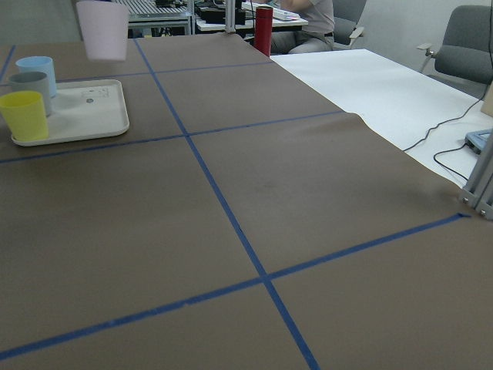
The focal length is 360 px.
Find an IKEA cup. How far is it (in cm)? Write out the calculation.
Pixel: (21, 107)
Edge pixels: (18, 91), (28, 141)
Span in pixels = sqrt((28 - 18)**2 + (141 - 91)**2) = 51 px
Real span ~ 9.8 cm
Distance from the camera = focal length * real span / span in pixels = 360 * 9.8 / 51 = 69.2 cm
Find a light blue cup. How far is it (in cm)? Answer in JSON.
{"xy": [31, 63], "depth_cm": 84.2}
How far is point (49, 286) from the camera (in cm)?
42.8
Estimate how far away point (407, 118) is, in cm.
111.0
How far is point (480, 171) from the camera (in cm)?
54.9
